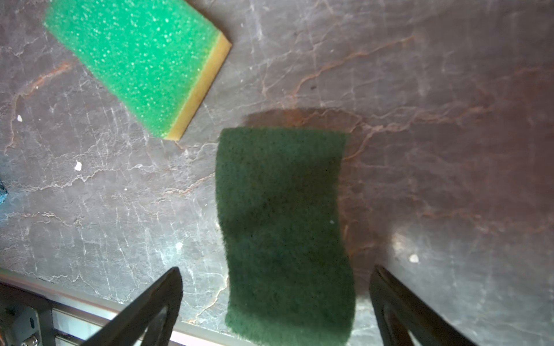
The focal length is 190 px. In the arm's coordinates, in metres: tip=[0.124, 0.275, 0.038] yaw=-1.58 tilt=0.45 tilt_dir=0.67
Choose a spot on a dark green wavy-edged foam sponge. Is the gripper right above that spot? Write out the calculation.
Dark green wavy-edged foam sponge: pixel (291, 278)
Where the gripper would land: (278, 271)
Gap right in the picture ≈ 0.007 m
Gap up in the picture ≈ -0.003 m
Picture right, in the arm's axes = (cos(yaw), sin(yaw)) = (cos(-1.58), sin(-1.58)) = (-0.009, -1.000)
Picture up, in the arm's axes = (-sin(yaw), cos(yaw)) = (1.000, -0.009)
Move = gap right × picture right + gap up × picture up = 0.007 × (-0.009, -1.000) + (-0.003) × (1.000, -0.009) = (-0.003, -0.007) m
Target = tip + move = (0.124, 0.275) + (-0.003, -0.007) = (0.121, 0.268) m
Length of the move = √((-0.003)² + (-0.007)²) = 0.008 m
Lined up (within 0.02 m)? 0.008 < 0.02, so yes
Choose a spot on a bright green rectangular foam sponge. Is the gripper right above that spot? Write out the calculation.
Bright green rectangular foam sponge: pixel (149, 46)
Where the gripper would land: (278, 271)
Gap right in the picture ≈ -0.077 m
Gap up in the picture ≈ 0.113 m
Picture right, in the arm's axes = (cos(yaw), sin(yaw)) = (cos(-1.58), sin(-1.58)) = (-0.009, -1.000)
Picture up, in the arm's axes = (-sin(yaw), cos(yaw)) = (1.000, -0.009)
Move = gap right × picture right + gap up × picture up = -0.077 × (-0.009, -1.000) + 0.113 × (1.000, -0.009) = (0.114, 0.076) m
Target = tip + move = (0.124, 0.275) + (0.114, 0.076) = (0.238, 0.351) m
Length of the move = √(0.114² + 0.076²) = 0.137 m
Lined up (within 0.02 m)? 0.137 ≥ 0.02, so no
